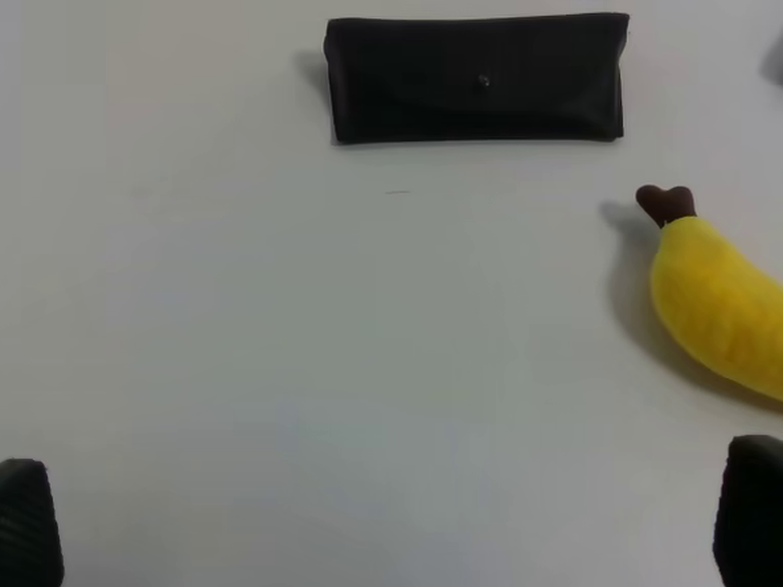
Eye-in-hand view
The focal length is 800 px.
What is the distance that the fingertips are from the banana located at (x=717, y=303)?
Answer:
Close to 29.3 cm.
